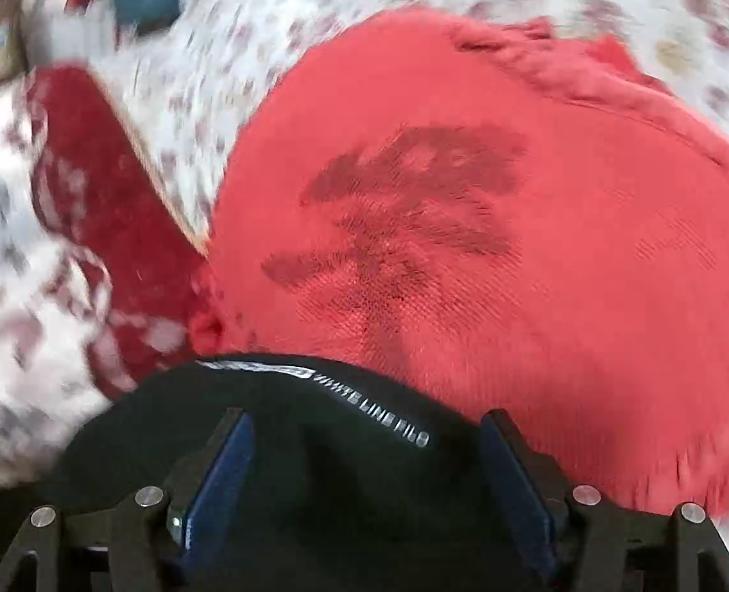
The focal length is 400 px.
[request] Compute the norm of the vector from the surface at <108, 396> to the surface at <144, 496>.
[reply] ~7.8 inches
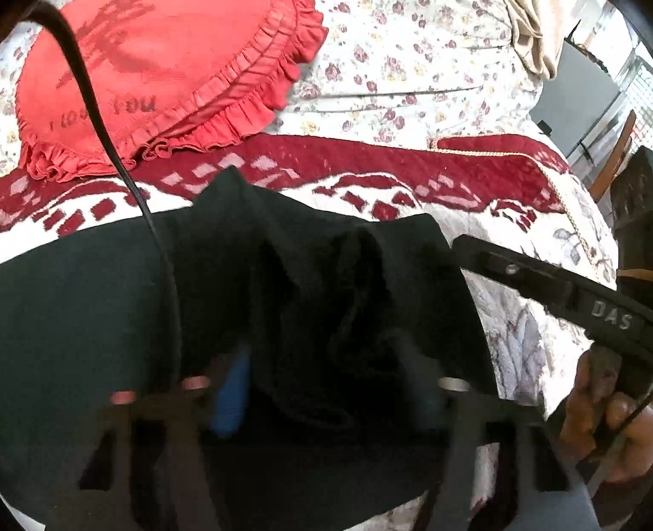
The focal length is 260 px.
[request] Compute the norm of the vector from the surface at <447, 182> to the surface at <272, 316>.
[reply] ~11.8 inches
